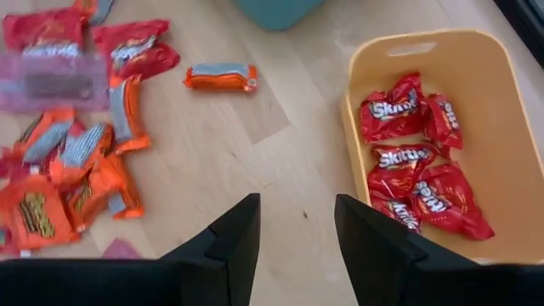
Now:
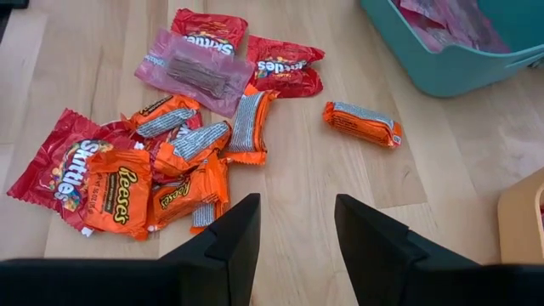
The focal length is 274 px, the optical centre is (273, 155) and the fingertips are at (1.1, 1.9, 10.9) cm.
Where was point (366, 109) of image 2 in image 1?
[220, 64]
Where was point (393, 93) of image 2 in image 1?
[242, 39]
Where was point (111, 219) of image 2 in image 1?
[40, 237]
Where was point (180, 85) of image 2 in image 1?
[46, 100]
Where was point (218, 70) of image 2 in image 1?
[75, 74]
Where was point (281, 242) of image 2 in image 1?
[188, 198]
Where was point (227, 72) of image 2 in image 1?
[84, 72]
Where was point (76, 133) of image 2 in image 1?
out of view
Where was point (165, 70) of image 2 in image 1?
[24, 92]
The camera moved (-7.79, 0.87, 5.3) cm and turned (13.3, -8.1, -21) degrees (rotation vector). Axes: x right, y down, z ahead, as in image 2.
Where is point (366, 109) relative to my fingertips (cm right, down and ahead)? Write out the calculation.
Same point in image 1: (220, 64)
Lens distortion: small
Corrected for the turn = (220, 64) rotated by (-13.3, 8.1, 21) degrees = (283, 125)
Disparity in x = 283 - 366 = -83 px
Pixels from centre = 283 - 273 = 10 px
Depth = (focal length * move right - pixels from centre * move ahead) / disparity = (274 * (-7.79) - 10 * 5.3) / (-83) = (-2134.46 - 53) / (-83) = -2187.46 / (-83) = 26.4 cm
Right of the camera = (x - centre x) * depth / focal length = (366 - 273) * 26.4 / 274 = 9.0 cm
Down from the camera = (y - centre y) * depth / focal length = (109 - 155) * 26.4 / 274 = -4.4 cm
From the fingertips = (right, down, depth) - fingertips = (9.0, -4.4, 26.4) - (1.1, 1.9, 10.9) = (7.9, -6.3, 15.5) cm
If I closed now, would that point be between the fingertips? no
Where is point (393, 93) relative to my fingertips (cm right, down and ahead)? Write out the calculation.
Same point in image 1: (242, 39)
Lens distortion: small
Corrected for the turn = (242, 39) rotated by (-13.3, 8.1, 21) degrees = (311, 111)
Disparity in x = 311 - 393 = -82 px
Pixels from centre = 311 - 273 = 38 px
Depth = (focal length * move right - pixels from centre * move ahead) / disparity = (274 * (-7.79) - 38 * 5.3) / (-82) = (-2134.46 - 201.4) / (-82) = -2335.86 / (-82) = 28.5 cm
Right of the camera ~ 12.6 cm
Down from the camera ~ -6.4 cm
From the fingertips = (right, down, depth) - fingertips = (12.6, -6.4, 28.5) - (1.1, 1.9, 10.9) = (11.5, -8.3, 17.6) cm
If I closed now, would that point be between the fingertips? no
